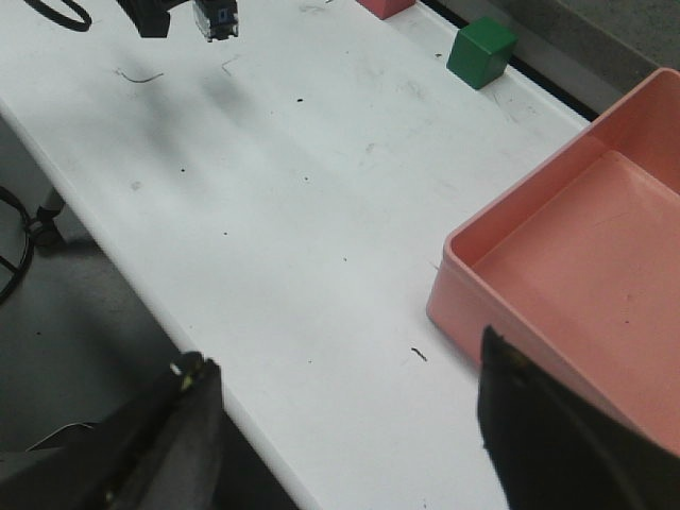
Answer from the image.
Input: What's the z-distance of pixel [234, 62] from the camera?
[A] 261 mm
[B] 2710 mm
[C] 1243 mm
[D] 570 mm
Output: D
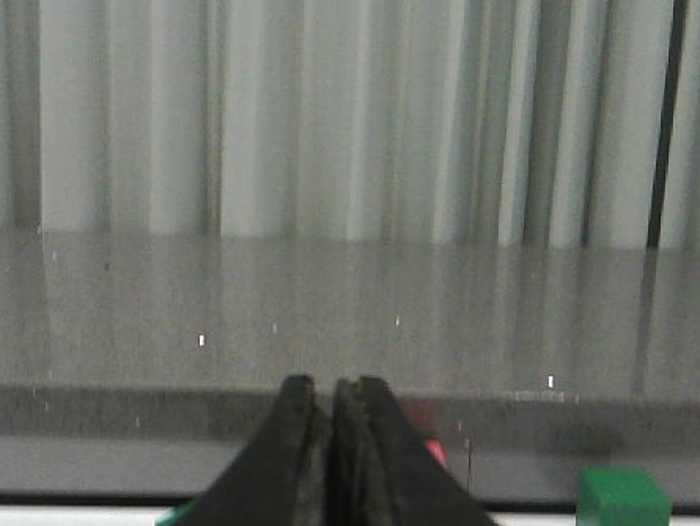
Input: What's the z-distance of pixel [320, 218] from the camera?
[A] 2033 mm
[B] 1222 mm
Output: B
